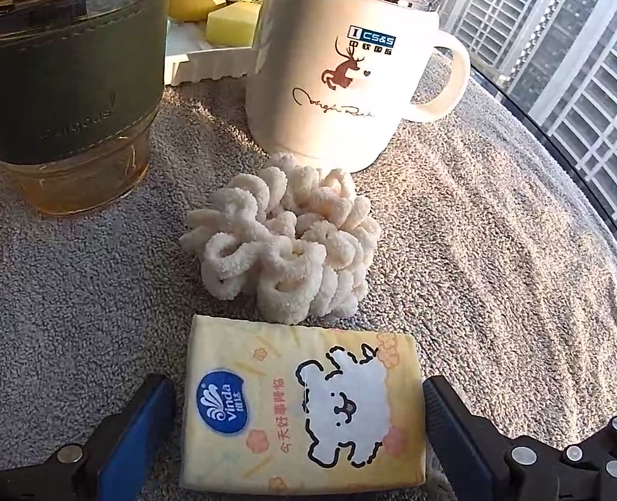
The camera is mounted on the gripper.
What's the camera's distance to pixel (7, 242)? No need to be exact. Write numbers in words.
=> five inches
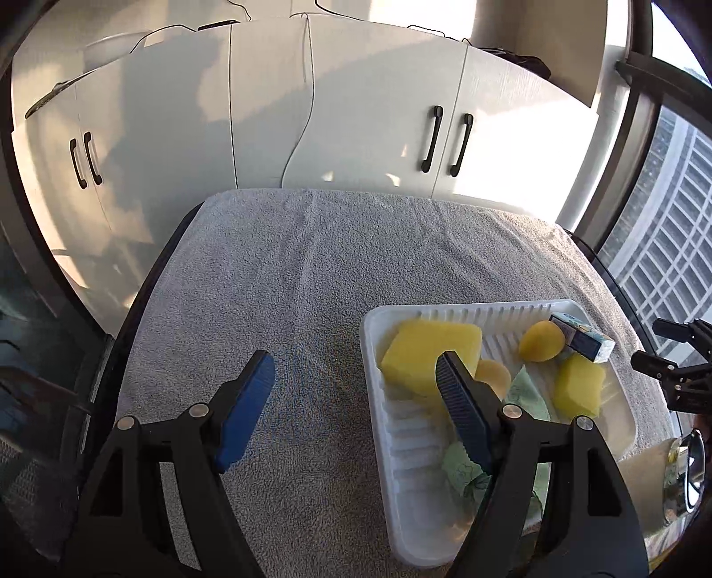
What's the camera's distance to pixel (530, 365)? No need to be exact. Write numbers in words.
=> nine inches
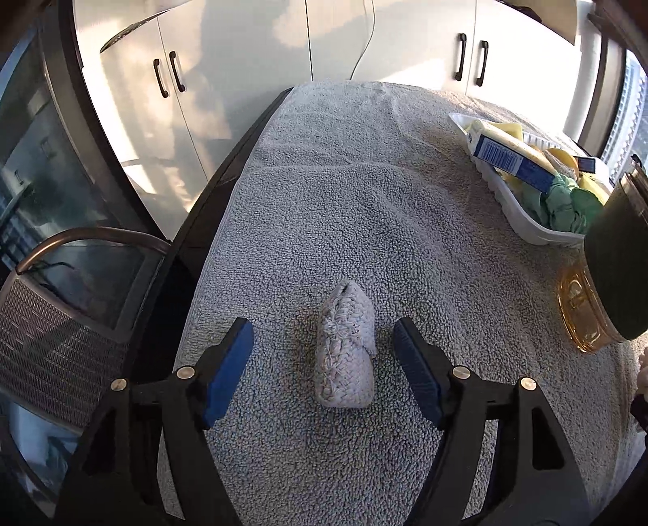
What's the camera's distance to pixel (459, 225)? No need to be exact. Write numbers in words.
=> six inches
